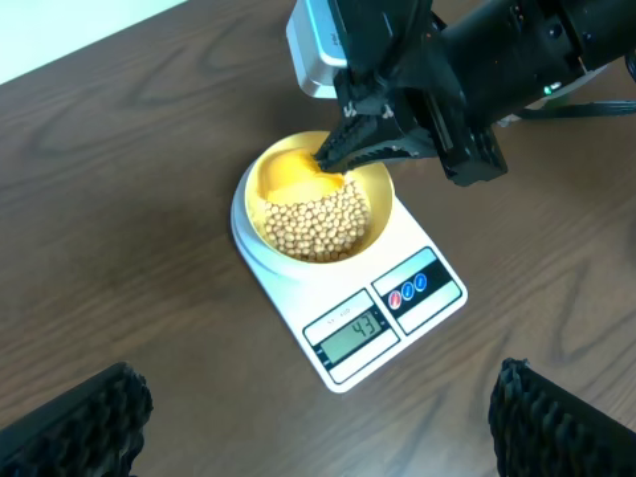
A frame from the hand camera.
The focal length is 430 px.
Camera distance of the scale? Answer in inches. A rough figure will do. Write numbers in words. fifteen inches
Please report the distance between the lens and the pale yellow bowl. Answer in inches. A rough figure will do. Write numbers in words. fifteen inches
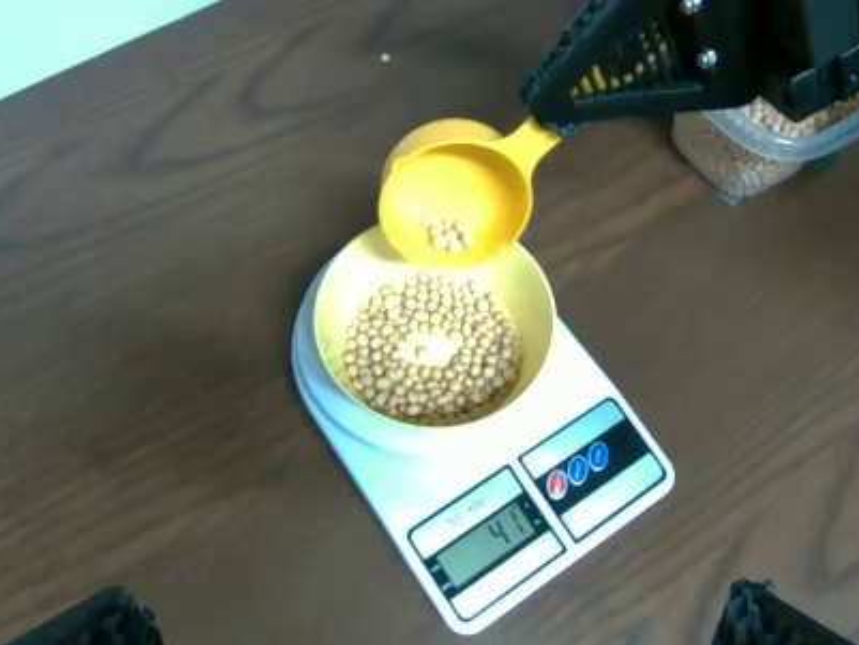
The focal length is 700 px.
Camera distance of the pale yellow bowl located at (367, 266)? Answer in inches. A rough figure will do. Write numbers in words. fifteen inches
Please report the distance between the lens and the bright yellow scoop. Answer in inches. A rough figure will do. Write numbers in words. eleven inches
